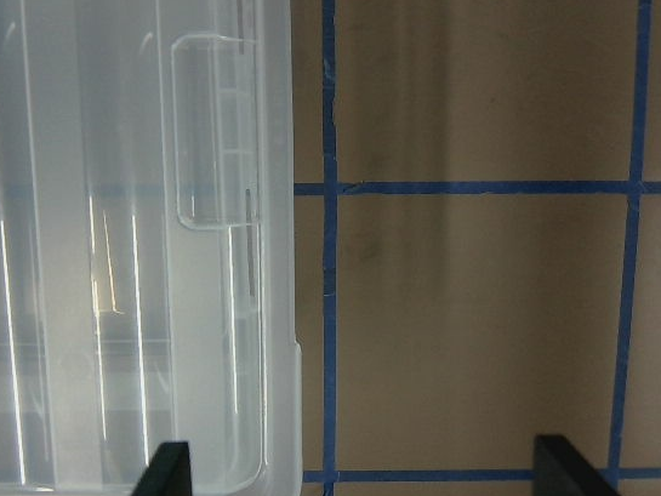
Q1. How much distance separates the camera from the spot at pixel [181, 480] in cm?
A1. 13.6 cm

Q2. Tell me how far into the scene the spot at pixel [408, 142] sits, measured from the camera. Answer in cm.
A2. 43.2 cm

Q3. Depth estimate for the spot at pixel [404, 446], please. Answer in cm.
A3. 46.6 cm

